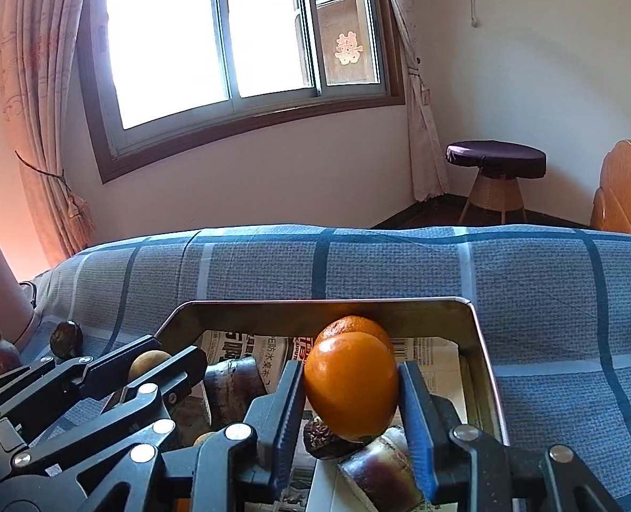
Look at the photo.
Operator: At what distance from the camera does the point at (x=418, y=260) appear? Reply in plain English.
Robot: Along the camera's viewing axis, the point at (x=418, y=260) is 8.7 inches out.
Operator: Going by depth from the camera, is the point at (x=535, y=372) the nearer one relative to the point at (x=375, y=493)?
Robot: No.
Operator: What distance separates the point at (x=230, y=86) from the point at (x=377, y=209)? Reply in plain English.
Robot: Going straight from the point at (x=230, y=86) to the point at (x=377, y=209) covers 47.0 inches.
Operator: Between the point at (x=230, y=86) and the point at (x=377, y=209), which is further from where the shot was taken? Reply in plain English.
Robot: Comparing how far the point at (x=377, y=209) and the point at (x=230, y=86) are from the camera, the farther is the point at (x=377, y=209).
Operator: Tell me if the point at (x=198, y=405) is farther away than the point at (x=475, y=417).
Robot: Yes.
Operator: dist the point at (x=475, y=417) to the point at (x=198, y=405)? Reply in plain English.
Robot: Measured in 3D, the distance from the point at (x=475, y=417) to the point at (x=198, y=405) is 6.9 inches.
